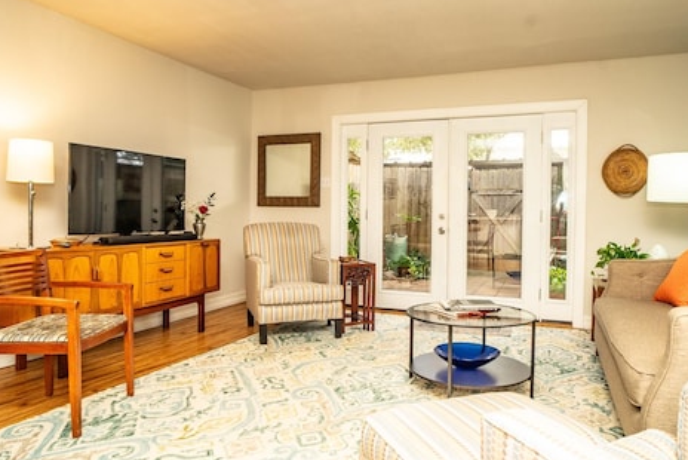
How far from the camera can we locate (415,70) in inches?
179

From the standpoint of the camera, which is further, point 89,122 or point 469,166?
point 469,166

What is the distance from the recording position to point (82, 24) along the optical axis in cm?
367

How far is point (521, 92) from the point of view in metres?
4.36

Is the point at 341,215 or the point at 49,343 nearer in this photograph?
the point at 49,343

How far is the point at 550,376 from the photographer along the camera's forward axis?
2.93 meters

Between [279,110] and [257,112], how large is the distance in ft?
0.95

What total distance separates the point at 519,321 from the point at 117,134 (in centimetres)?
340

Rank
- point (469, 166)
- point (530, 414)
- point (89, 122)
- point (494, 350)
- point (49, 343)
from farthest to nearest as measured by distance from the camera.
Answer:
point (469, 166)
point (89, 122)
point (494, 350)
point (49, 343)
point (530, 414)

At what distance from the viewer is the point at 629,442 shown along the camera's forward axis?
1.20 metres

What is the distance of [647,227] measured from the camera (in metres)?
3.98

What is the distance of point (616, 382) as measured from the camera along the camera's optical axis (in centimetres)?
219

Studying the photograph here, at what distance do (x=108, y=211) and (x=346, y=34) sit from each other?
223cm

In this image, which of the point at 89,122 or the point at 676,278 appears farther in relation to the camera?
the point at 89,122

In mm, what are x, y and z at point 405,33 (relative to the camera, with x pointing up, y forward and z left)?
(1507, 3605, -477)

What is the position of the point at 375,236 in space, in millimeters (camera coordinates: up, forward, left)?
(-66, 5060, -348)

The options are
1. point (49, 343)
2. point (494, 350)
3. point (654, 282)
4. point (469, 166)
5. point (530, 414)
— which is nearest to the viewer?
point (530, 414)

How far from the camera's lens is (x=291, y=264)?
4263 mm

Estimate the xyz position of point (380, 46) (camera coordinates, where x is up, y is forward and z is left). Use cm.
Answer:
(152, 392, -31)

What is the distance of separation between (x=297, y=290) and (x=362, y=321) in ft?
2.74

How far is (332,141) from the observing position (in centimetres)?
513

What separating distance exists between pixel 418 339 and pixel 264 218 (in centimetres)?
251

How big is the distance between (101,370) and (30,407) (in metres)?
0.58
